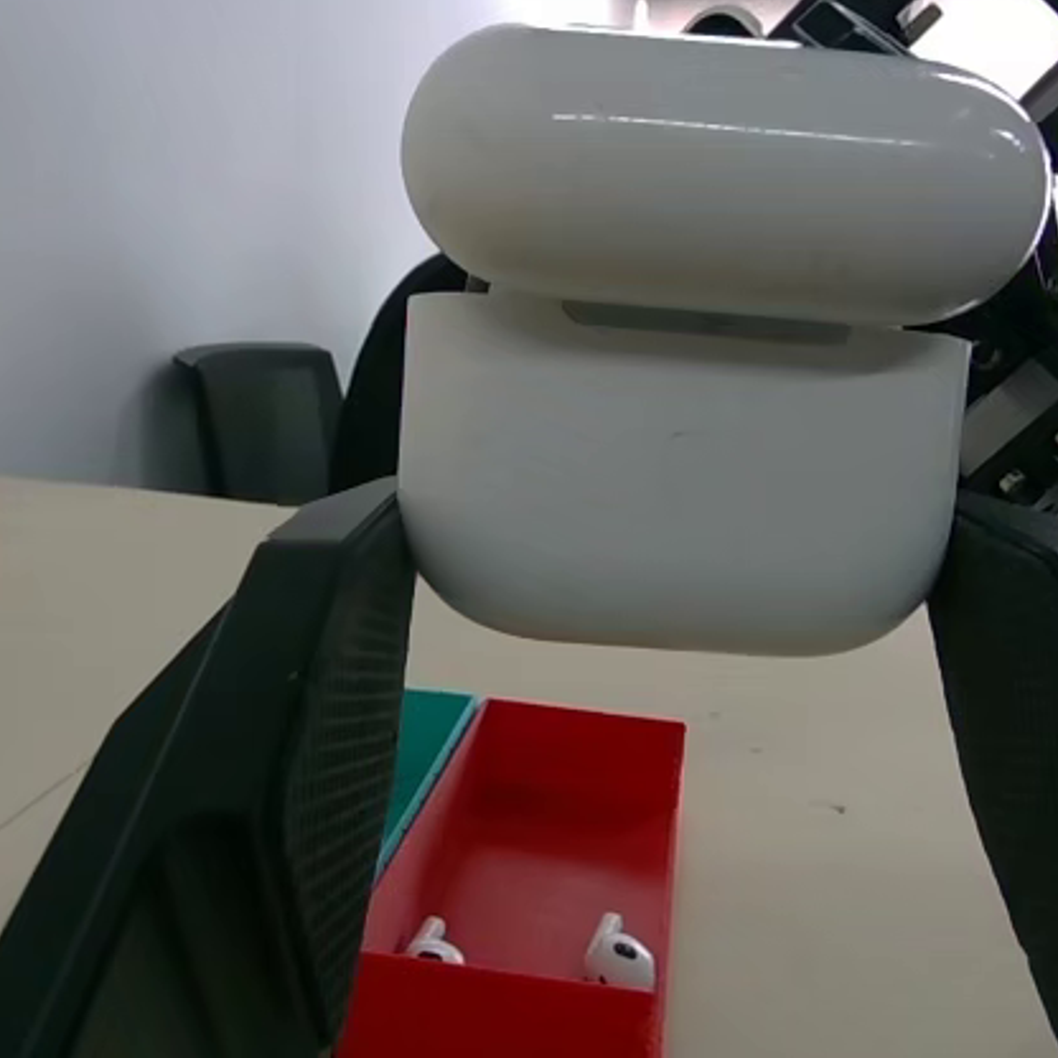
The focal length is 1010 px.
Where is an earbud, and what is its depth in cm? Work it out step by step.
Pixel: (616, 957)
Edge pixels: (589, 946), (652, 955)
Size in the image = sqrt((652 - 589)^2 + (955 - 946)^2) = 64 px
True size ≈ 1.7 cm
Distance from the camera = focal length * true size / size in the image = 1010 * 1.7 / 64 = 26.8 cm
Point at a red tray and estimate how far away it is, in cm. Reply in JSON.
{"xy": [593, 776], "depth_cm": 39.4}
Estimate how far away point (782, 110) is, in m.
0.073
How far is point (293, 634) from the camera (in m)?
0.069
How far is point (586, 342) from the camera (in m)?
0.086
